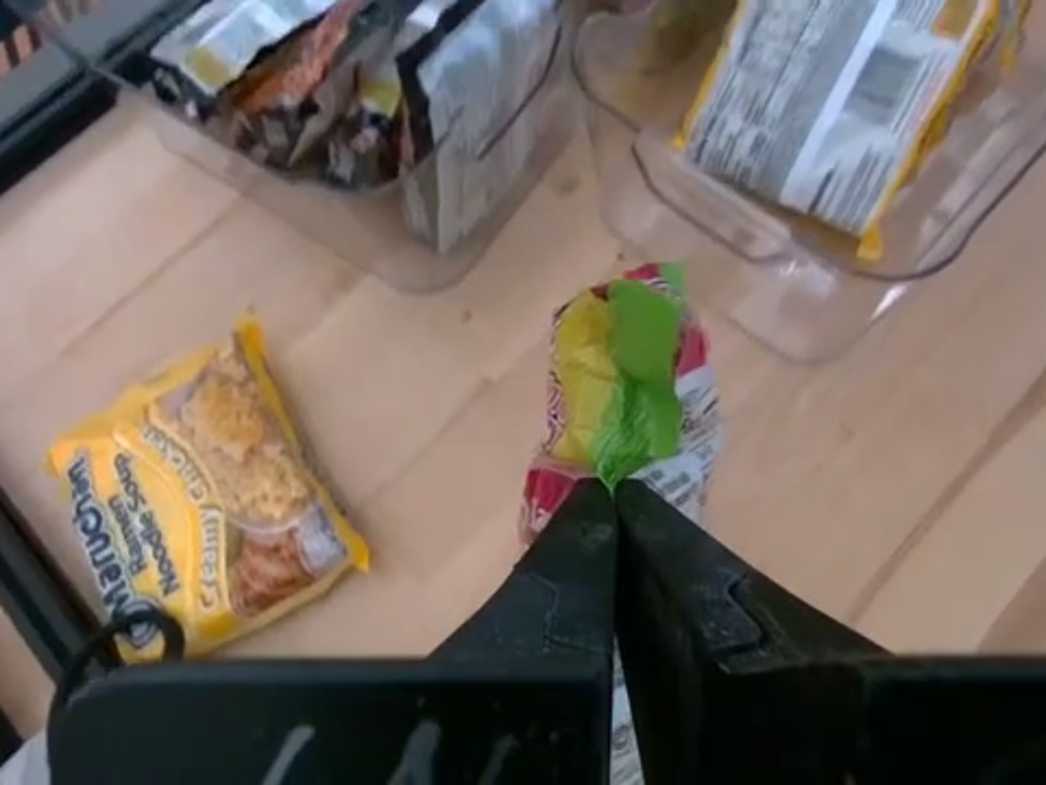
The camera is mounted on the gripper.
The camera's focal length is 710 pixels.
Teleop here, how wide is the yellow Maruchan packet at column 221, row 541 so I can set the jaws? Give it in metres. Just the number.
Answer: 0.102
Tell me the distance from the camera to the yellow Maruchan packet at column 221, row 541. Give it in metres. Just the number.
Answer: 0.300
